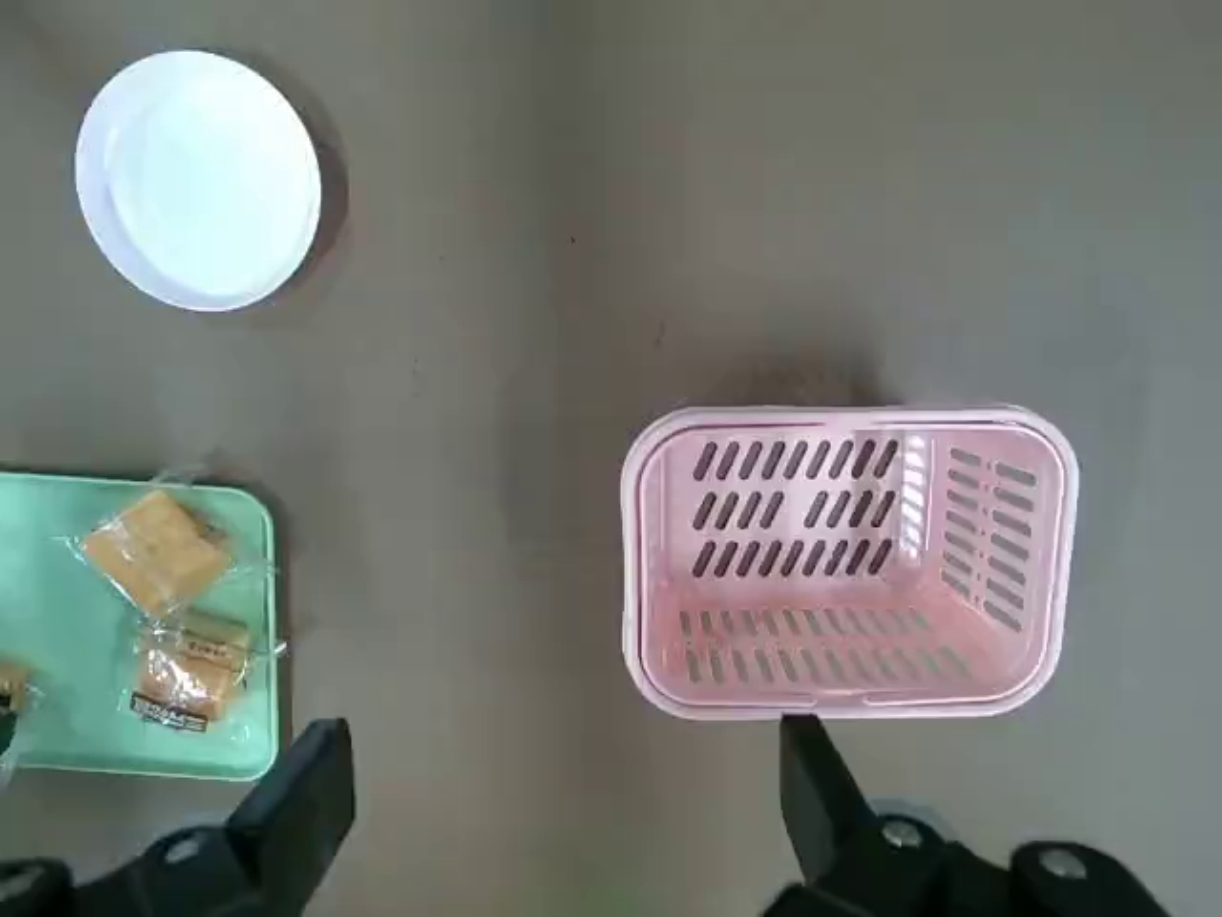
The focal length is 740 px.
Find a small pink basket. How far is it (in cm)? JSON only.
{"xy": [829, 562], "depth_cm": 61.0}
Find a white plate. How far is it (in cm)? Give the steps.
Position in the image: (197, 163)
Endpoints: (198, 52), (198, 310)
Span in pixels = 310 - 52 = 258 px
Real span ≈ 18.4 cm
Depth = focal length × real span / span in pixels = 740 × 18.4 / 258 = 52.8 cm
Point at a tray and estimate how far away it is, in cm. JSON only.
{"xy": [65, 616], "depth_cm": 63.2}
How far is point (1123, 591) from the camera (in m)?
0.610
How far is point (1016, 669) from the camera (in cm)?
47.8
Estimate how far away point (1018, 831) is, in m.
0.654
